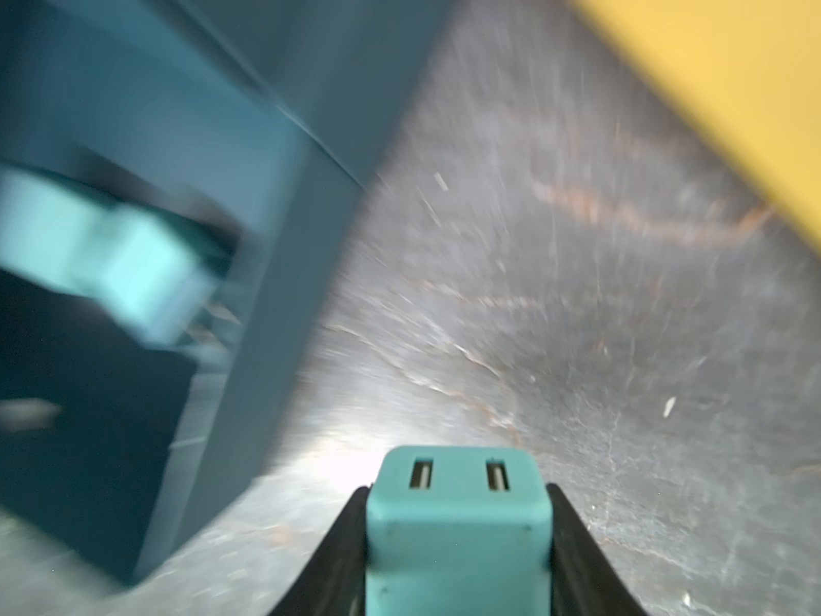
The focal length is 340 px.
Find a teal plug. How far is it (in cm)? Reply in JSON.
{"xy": [456, 503], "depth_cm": 7.4}
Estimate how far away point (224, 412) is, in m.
0.12
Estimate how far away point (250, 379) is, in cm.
13.1
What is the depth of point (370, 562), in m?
0.07
